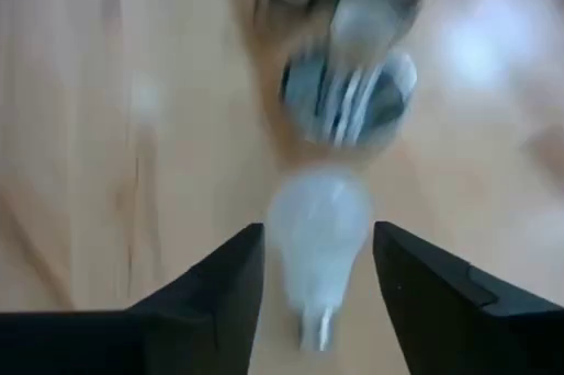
Input: How far to go forward till I'm level with the bulb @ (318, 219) (metres)? Return JSON.
Output: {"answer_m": 0.102}
